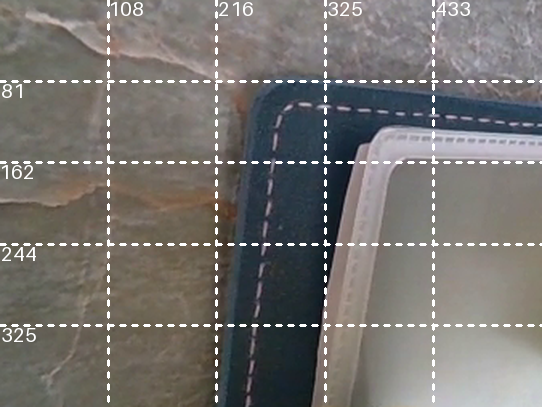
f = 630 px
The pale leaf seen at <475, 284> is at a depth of 10.3 centimeters.
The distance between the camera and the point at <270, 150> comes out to 8.5 centimeters.
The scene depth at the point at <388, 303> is 9.7 centimeters.
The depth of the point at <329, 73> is 8.7 centimeters.
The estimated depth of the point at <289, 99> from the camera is 8.4 centimeters.
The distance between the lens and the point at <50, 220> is 8.1 centimeters.
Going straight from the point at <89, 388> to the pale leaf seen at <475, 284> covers 6.1 centimeters.
